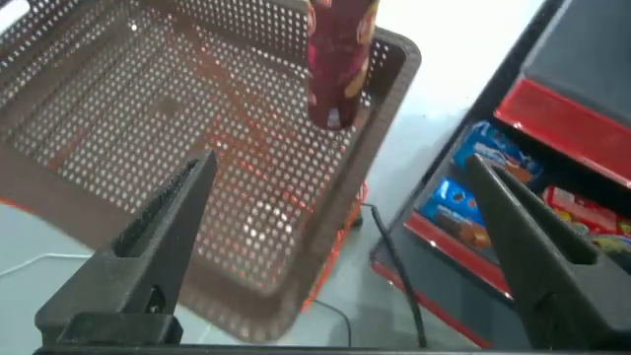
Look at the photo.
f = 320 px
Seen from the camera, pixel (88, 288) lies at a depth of 0.071 m.
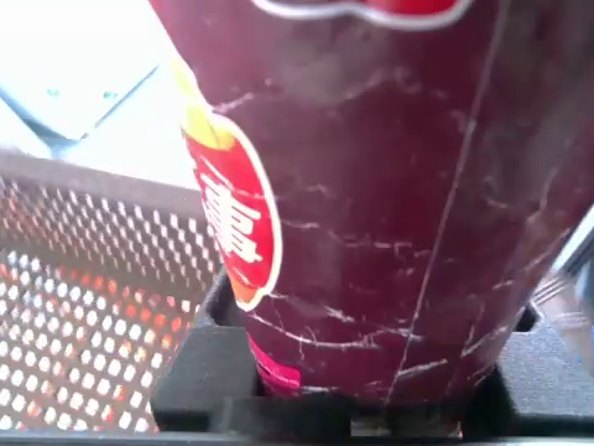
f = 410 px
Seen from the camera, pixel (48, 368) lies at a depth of 0.250 m.
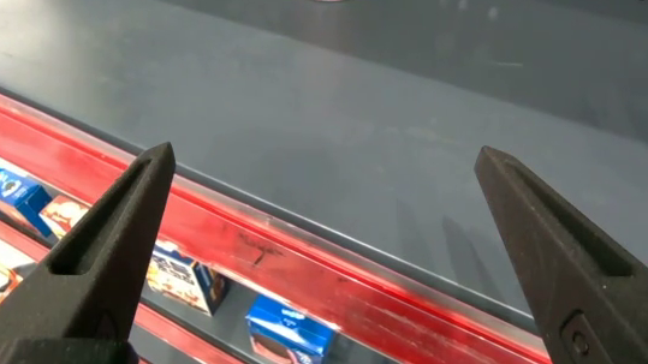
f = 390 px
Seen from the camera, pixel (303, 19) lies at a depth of 0.317 m.
